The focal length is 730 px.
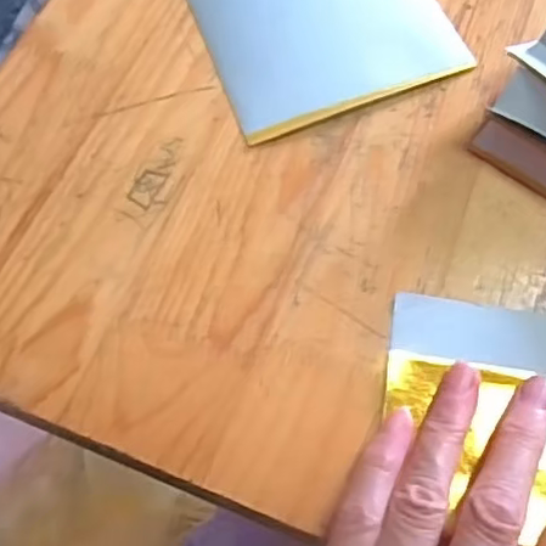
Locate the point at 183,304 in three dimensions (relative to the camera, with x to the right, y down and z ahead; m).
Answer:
(-0.036, 0.012, 0.296)

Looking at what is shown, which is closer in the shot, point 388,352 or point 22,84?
point 388,352

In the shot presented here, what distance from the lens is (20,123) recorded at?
333mm

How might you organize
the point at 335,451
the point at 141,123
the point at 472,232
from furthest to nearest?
1. the point at 141,123
2. the point at 472,232
3. the point at 335,451

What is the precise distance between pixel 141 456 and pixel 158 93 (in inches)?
6.44

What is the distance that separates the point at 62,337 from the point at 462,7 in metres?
0.243

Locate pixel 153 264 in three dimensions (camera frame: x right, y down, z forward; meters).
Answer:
(-0.049, -0.004, 0.304)

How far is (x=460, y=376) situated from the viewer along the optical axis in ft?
0.885

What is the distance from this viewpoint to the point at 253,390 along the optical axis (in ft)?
0.925

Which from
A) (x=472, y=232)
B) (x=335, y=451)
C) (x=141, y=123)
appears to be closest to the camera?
(x=335, y=451)

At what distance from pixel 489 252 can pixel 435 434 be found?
3.28 inches

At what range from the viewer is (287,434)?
27.6 centimetres

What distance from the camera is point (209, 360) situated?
286 mm

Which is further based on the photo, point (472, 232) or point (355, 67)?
point (355, 67)

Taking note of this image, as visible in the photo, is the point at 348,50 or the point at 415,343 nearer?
the point at 415,343

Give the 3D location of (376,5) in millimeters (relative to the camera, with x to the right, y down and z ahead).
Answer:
(51, -134, 350)

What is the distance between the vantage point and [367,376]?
0.282 m

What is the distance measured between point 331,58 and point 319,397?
0.161 meters

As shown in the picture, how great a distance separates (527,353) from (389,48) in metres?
0.158

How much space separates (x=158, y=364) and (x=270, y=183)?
0.090 m

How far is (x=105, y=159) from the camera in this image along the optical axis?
32.5 cm

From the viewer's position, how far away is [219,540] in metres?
0.355

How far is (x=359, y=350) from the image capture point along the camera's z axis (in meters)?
0.285
